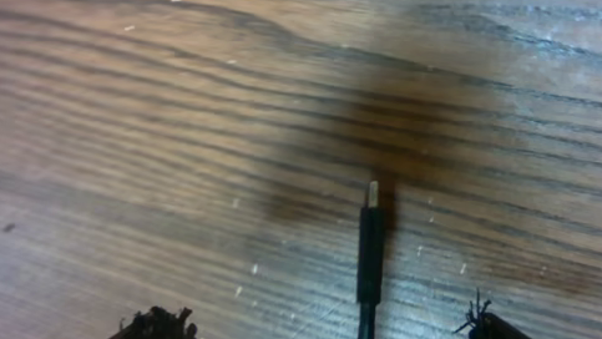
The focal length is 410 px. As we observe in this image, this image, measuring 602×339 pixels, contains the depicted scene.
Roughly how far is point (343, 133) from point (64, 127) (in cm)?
10.5

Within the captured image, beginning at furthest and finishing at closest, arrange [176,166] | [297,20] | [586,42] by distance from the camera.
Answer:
1. [176,166]
2. [297,20]
3. [586,42]

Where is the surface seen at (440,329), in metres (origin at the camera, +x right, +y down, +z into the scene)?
(0.042, 0.049, 0.118)

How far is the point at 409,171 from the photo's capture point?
4.49 inches

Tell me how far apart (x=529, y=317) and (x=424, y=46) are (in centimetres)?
8.1

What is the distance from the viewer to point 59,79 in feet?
0.498

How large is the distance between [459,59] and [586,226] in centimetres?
5.6

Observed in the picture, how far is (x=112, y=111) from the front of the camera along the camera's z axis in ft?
0.479

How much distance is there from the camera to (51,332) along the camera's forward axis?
0.572 feet

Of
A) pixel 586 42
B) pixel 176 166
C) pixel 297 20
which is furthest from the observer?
pixel 176 166

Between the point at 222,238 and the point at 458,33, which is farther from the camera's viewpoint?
the point at 222,238

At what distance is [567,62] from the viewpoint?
97 millimetres

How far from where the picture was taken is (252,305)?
139 mm

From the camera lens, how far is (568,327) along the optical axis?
10.5cm

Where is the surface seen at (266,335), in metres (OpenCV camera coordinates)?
(-0.012, 0.058, 0.139)

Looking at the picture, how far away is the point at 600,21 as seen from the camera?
9.3 centimetres

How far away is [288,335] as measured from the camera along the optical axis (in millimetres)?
136

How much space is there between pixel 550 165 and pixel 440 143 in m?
0.029

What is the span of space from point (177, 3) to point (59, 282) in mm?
120

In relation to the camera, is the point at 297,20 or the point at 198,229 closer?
the point at 297,20

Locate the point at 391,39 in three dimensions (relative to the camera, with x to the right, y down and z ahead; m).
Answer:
(0.025, -0.036, 0.111)

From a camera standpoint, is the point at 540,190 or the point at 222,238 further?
the point at 222,238

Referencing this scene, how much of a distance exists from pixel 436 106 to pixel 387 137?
0.053 ft
